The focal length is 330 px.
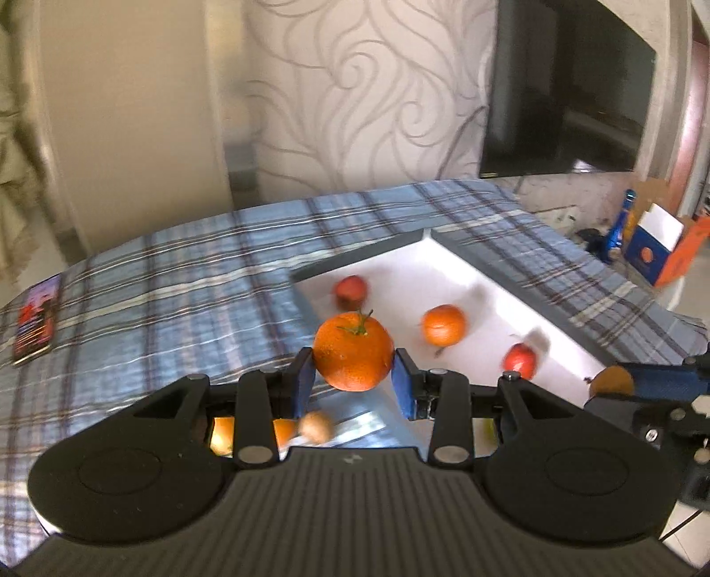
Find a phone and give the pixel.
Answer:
(37,318)

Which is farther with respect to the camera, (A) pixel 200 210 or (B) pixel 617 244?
(B) pixel 617 244

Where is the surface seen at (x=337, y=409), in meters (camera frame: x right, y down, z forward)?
(-0.012, 0.099, 0.237)

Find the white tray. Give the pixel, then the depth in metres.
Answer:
(524, 306), 0.283 metres

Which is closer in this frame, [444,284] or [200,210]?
[444,284]

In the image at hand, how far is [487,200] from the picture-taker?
51.7 centimetres

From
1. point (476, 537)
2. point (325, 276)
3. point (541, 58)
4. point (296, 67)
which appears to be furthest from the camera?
point (541, 58)

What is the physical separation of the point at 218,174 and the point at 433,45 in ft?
1.569

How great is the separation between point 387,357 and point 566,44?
0.845 meters

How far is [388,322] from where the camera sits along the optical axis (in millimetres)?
305

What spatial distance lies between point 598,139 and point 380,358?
106.4 centimetres

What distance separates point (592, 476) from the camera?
4.4 cm

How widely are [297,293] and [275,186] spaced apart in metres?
0.366

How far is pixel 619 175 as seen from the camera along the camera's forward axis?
3.460ft

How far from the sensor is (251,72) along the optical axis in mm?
448

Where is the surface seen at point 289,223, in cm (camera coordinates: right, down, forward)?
(-8.7, -7.5, 43.9)

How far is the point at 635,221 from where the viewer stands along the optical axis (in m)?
1.017

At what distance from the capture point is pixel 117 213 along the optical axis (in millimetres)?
441

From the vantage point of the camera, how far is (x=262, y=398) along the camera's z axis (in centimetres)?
8.3
